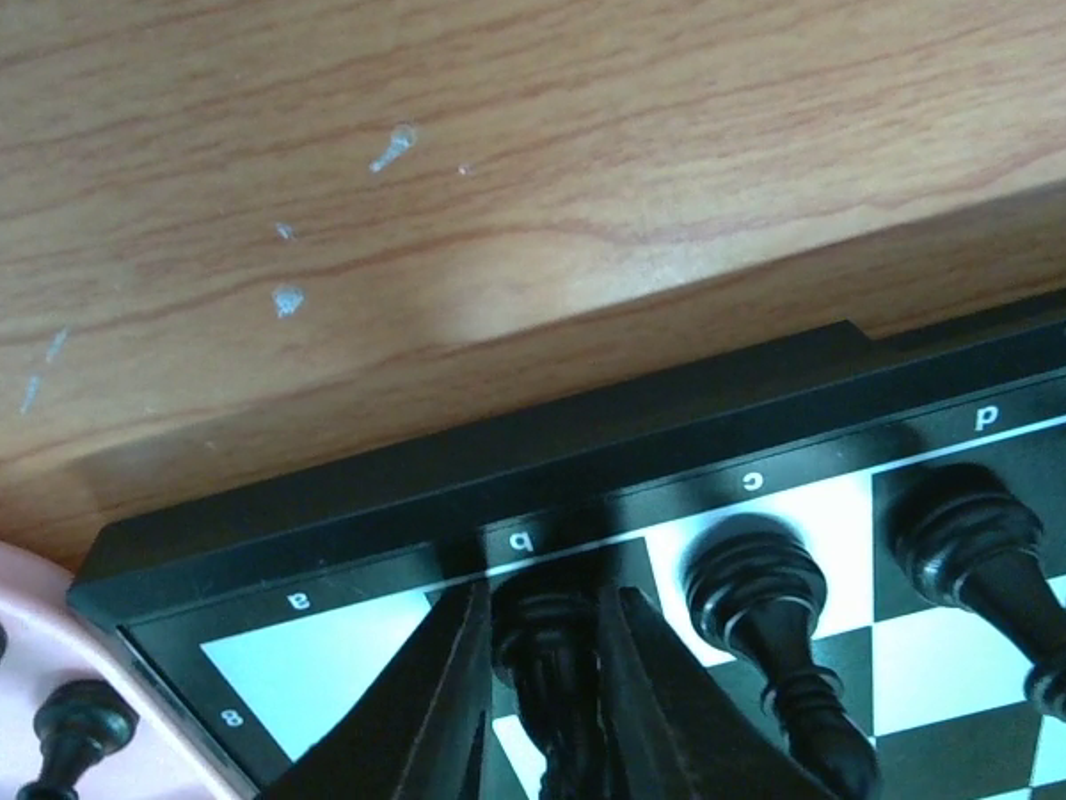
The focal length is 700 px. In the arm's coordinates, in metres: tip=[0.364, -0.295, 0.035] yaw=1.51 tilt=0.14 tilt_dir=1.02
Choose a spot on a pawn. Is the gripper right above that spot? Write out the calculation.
Pawn: at (82, 724)
Going straight down, the gripper lands at: (545, 627)
Error right in the picture ≈ -0.074 m
Error up in the picture ≈ -0.029 m
Picture right, in the arm's axes = (cos(yaw), sin(yaw)) = (cos(1.51), sin(1.51)) = (0.061, 0.998)
Picture up, in the arm's axes = (-sin(yaw), cos(yaw)) = (-0.998, 0.061)
Move = error right * picture right + error up * picture up = -0.074 * (0.061, 0.998) + (-0.029) * (-0.998, 0.061) = (0.024, -0.076) m
Goal = tip + move = (0.364, -0.295) + (0.024, -0.076) = (0.388, -0.371) m
Length of the move = sqrt(0.024^2 + (-0.076)^2) = 0.080 m
Lined up (within 0.02 m)? 0.080 >= 0.02, so no
